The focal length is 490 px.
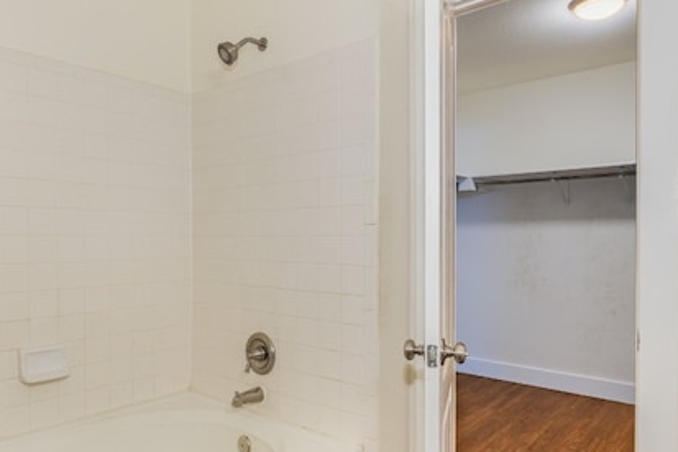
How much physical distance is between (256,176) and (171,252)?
1.90 ft

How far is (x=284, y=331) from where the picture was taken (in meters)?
1.93

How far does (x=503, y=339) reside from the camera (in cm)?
415

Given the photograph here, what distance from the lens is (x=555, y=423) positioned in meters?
3.18

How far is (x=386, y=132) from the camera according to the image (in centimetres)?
178

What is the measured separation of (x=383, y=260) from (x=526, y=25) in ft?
6.46

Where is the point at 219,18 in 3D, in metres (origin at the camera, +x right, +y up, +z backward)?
(-0.55, 0.94, -2.22)

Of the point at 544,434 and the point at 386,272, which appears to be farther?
the point at 544,434

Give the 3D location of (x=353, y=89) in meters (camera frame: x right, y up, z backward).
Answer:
(0.05, 0.48, -1.78)

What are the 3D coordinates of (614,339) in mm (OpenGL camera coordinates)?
(1954, -816, -3648)

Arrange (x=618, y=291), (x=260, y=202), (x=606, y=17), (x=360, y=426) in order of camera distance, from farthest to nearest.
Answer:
(x=618, y=291), (x=606, y=17), (x=260, y=202), (x=360, y=426)

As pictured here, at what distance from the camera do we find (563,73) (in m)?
3.86

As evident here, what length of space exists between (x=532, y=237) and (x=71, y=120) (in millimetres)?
3406

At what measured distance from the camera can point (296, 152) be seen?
6.31 feet

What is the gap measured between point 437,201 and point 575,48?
277cm

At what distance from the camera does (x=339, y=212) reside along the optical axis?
1.79 metres

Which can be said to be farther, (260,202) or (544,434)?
(544,434)

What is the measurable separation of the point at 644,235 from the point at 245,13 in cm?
171

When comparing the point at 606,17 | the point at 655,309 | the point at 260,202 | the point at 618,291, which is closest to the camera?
the point at 655,309

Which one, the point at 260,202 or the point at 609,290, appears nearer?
the point at 260,202

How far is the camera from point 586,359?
3755 millimetres

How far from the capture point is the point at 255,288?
2.04 metres

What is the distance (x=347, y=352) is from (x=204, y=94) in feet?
4.45
